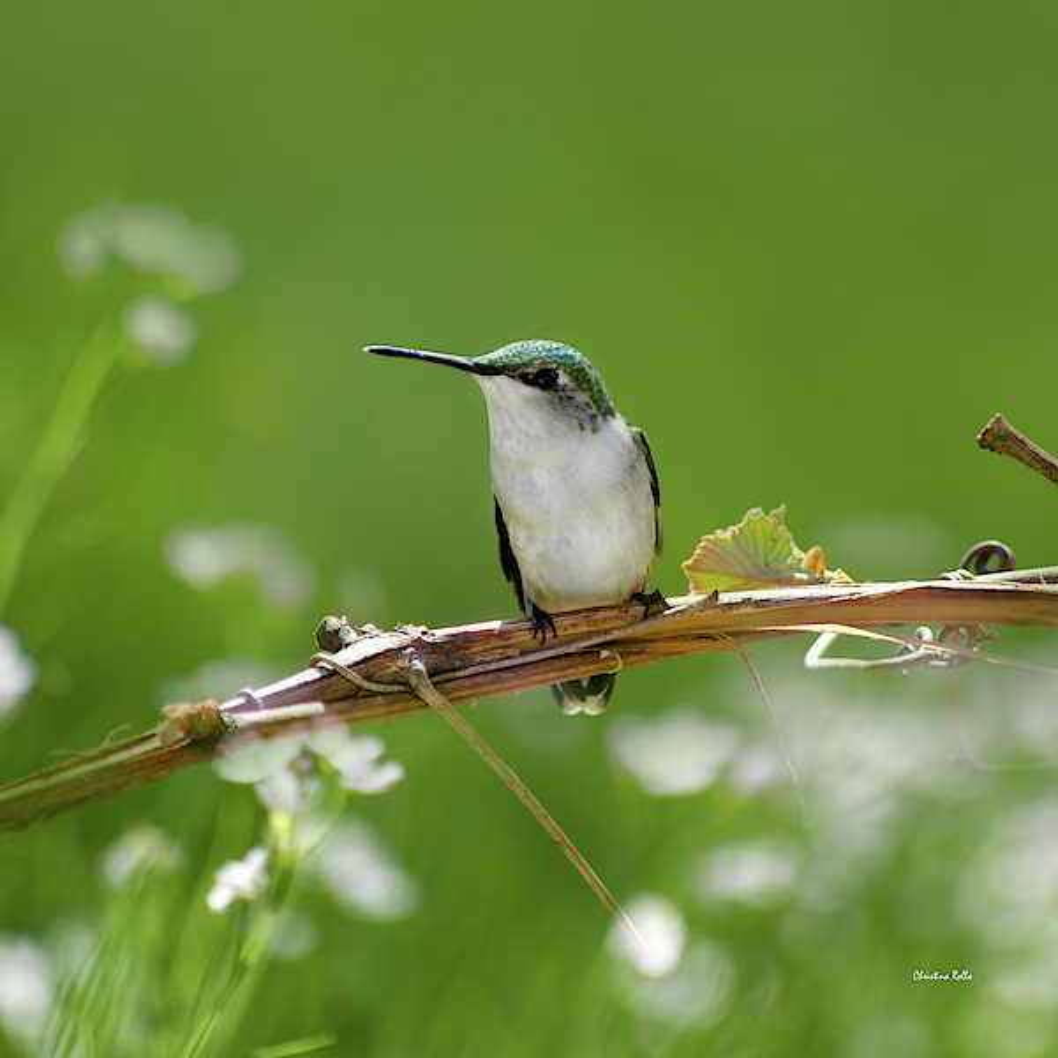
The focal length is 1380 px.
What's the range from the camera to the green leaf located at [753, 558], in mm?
207
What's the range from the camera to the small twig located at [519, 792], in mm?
185
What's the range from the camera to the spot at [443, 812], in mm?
288
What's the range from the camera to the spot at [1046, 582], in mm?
190
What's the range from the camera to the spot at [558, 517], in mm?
262
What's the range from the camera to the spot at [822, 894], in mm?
277
